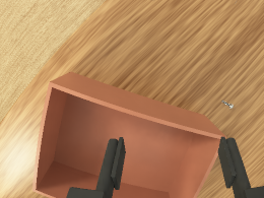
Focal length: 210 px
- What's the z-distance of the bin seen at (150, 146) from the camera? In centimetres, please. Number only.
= 29.9
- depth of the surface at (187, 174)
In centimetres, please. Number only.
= 27.4
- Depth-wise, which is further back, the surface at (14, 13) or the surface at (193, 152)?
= surface at (14, 13)
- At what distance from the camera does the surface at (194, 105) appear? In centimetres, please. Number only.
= 28.7
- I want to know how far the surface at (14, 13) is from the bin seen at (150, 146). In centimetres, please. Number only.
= 116.9
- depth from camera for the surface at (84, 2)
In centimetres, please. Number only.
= 103.9
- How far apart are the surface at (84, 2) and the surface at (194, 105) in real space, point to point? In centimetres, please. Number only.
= 97.3
